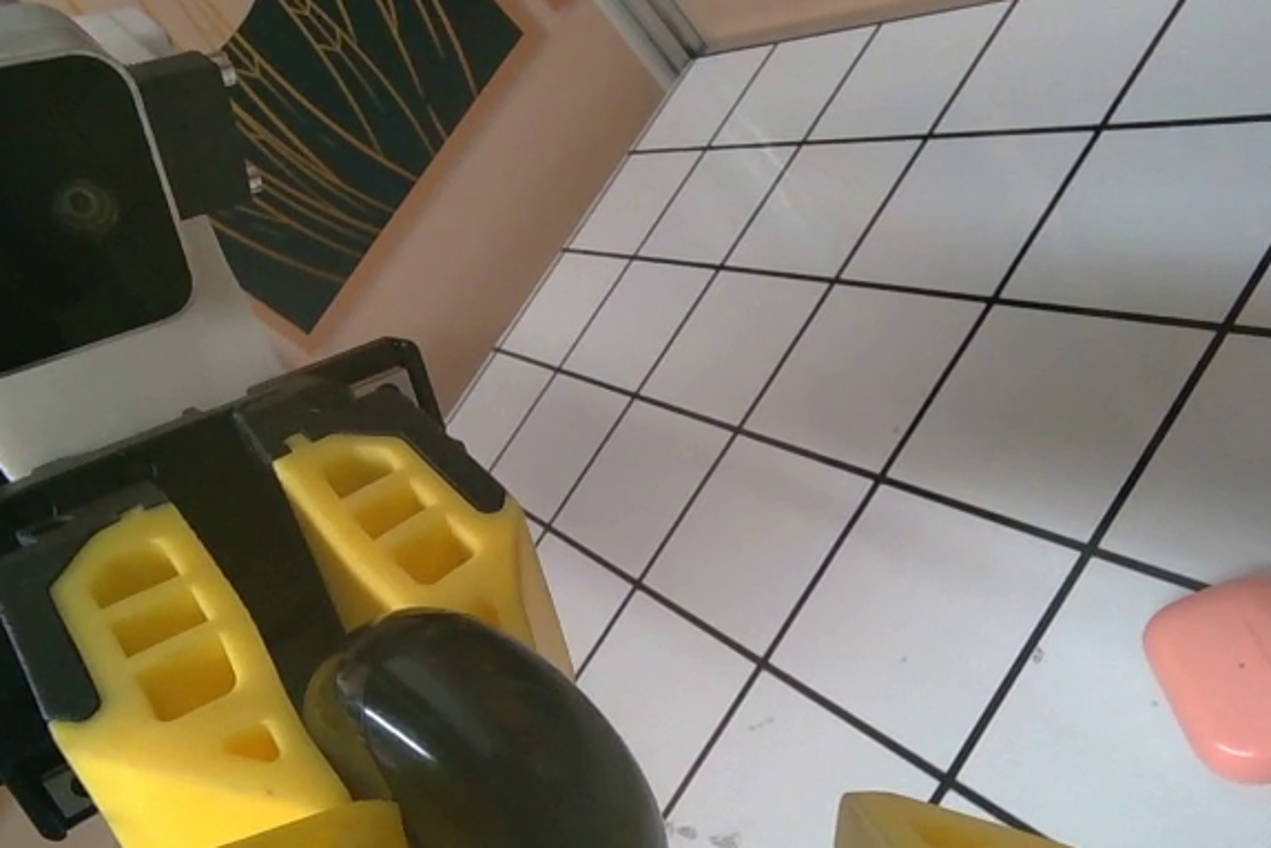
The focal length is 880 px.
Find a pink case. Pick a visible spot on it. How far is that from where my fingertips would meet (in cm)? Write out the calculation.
Where the fingertips would meet: at (623, 843), depth ≈ 9.3 cm
Pink case: at (1234, 678), depth ≈ 25.5 cm
Forward = object depth − fingertip depth = 25.5 − 9.3 = 16.2 cm
Right of the fingertips ≈ 18.4 cm
Down from the fingertips ≈ 1.2 cm
Straight-line distance = √(forward² + right² + down²) = √(16.2² + 18.4² + 1.2²) = 24.5 cm
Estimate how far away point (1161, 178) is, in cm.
37.7
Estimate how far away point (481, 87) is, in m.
0.716
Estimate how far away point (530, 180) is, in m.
0.761
